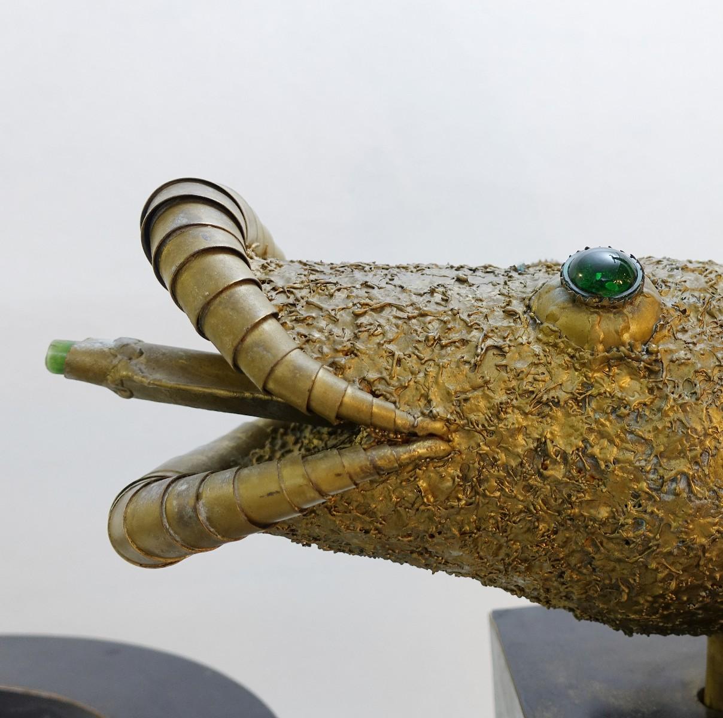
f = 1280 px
**Question:** From where this photo was taken, how far away is the point at [553, 468]? (in centimeters)
**Answer:** 43.4 centimetres

**Question:** How far away does the green glass cabochon eye at pixel [602, 274] sit from the point where this was shot? (in centimeters)
**Answer:** 42.8 centimetres

**Question:** the depth at the thin brass rod at pixel [173, 379]? (in centimeters)
**Answer:** 45.8 centimetres

**Question:** what depth is the brass ridged segment at pixel [242, 499] at
(in centimeters)
**Answer:** 42.4 centimetres

